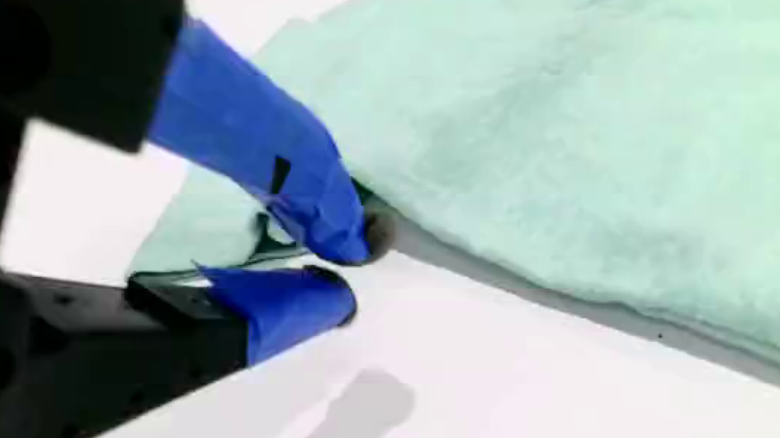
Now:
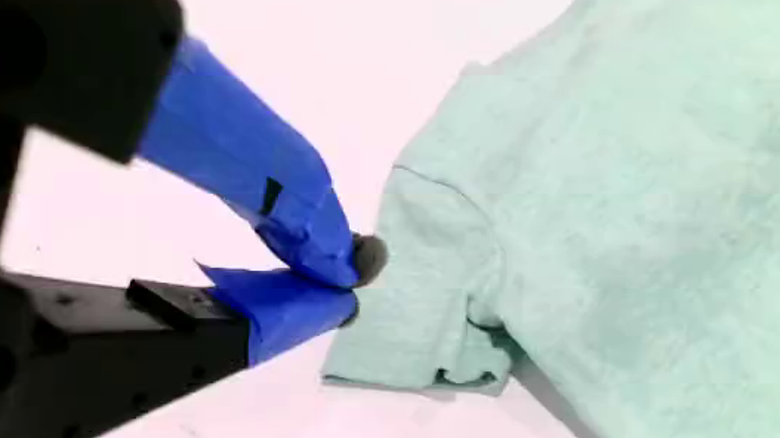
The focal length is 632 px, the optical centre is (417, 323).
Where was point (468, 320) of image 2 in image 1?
hidden
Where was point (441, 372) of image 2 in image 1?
hidden
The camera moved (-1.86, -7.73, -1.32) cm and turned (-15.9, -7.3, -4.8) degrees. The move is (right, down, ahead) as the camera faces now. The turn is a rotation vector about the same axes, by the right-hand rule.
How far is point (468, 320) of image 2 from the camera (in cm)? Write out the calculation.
Same point in image 1: hidden, so can't triangulate
Depth ≈ 21.4 cm
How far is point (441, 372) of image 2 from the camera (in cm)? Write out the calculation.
Same point in image 1: hidden, so can't triangulate
Depth ≈ 21.0 cm
